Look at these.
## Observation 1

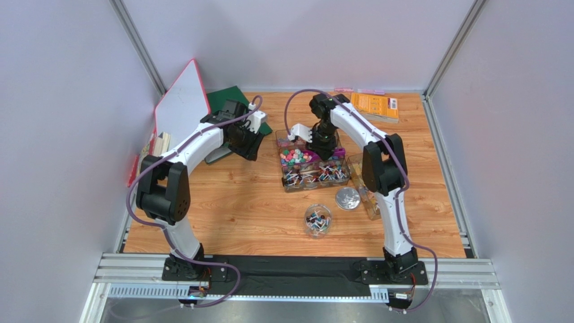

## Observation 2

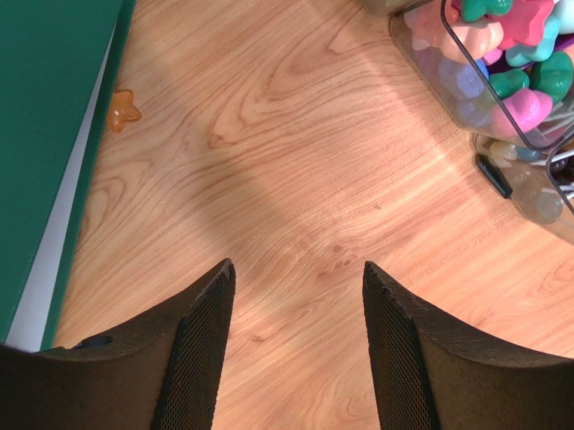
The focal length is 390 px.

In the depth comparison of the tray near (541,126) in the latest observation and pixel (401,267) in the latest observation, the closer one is the tray near (541,126) in the latest observation.
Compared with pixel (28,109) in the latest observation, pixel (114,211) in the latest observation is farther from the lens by six centimetres.
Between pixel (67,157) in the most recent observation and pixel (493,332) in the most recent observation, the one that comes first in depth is pixel (67,157) in the most recent observation.
